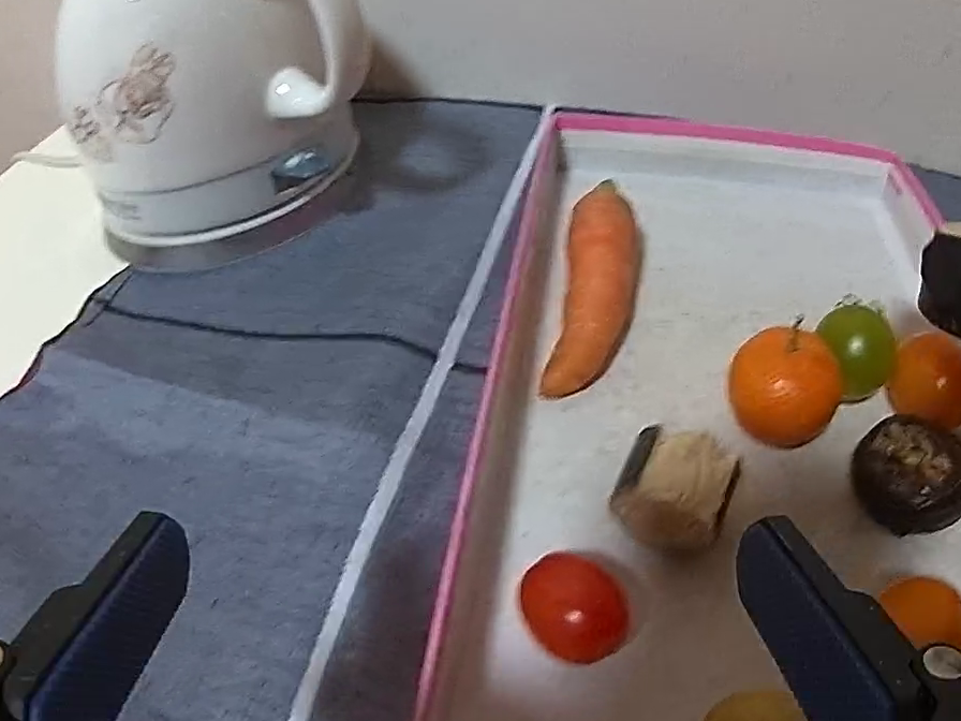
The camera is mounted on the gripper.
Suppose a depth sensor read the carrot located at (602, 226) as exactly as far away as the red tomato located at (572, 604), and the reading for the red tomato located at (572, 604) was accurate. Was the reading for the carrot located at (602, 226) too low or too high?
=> too low
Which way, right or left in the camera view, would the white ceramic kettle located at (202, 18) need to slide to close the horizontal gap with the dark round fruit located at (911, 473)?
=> right
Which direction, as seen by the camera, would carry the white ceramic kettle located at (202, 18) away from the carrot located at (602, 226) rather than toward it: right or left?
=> left
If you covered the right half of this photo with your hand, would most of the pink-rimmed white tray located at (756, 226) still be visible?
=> no
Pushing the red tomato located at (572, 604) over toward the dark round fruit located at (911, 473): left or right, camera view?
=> right
